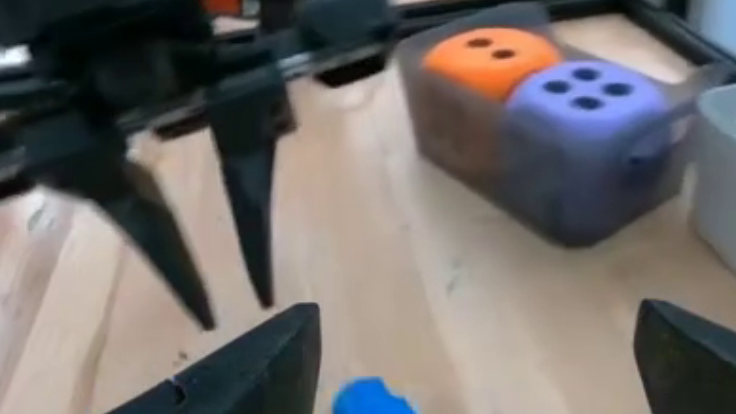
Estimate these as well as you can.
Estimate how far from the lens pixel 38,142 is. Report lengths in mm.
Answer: The depth is 209 mm.
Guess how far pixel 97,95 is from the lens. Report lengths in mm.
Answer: Estimated at 214 mm.
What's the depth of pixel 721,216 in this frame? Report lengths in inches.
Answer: Approximately 13.1 in.
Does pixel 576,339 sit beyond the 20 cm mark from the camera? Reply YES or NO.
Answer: YES
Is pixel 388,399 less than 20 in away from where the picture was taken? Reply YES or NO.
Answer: YES
